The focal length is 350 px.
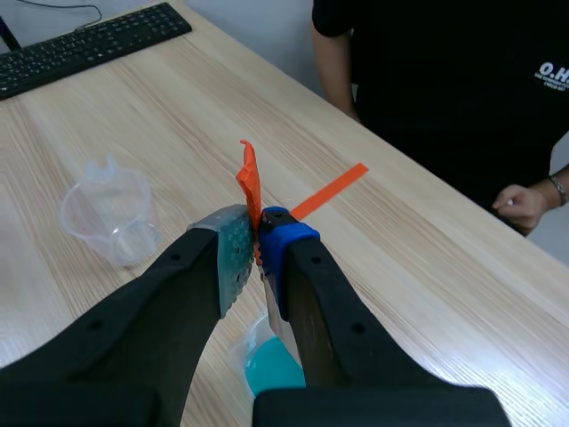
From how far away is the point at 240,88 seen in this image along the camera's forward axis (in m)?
0.62

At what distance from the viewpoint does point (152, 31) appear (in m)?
0.70

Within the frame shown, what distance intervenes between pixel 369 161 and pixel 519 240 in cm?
22.5

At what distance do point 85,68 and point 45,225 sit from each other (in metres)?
0.35

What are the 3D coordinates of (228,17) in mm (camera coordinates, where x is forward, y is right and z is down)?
(836, -150, -472)

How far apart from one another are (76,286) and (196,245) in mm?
393

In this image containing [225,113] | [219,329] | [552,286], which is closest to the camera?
[219,329]

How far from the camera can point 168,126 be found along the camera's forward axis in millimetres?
562

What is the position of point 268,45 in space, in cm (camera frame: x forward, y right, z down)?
(89.2, -5.4, -42.8)

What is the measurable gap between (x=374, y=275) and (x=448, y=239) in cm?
11.4

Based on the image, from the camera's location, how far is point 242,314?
0.39 metres

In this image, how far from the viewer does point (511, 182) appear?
0.66 metres

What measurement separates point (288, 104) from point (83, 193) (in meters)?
0.35

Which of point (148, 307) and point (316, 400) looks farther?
point (148, 307)

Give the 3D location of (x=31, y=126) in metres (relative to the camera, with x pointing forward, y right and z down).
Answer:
(0.555, -0.418, -0.138)

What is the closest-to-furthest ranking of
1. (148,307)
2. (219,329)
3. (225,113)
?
(148,307) → (219,329) → (225,113)

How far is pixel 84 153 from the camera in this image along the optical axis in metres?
0.53

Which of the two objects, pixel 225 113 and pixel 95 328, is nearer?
pixel 95 328

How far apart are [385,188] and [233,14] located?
61.8 centimetres

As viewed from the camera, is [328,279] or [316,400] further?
[328,279]

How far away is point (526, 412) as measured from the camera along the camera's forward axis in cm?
33.9

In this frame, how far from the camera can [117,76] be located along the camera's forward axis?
2.081 ft

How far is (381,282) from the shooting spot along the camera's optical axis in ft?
1.36
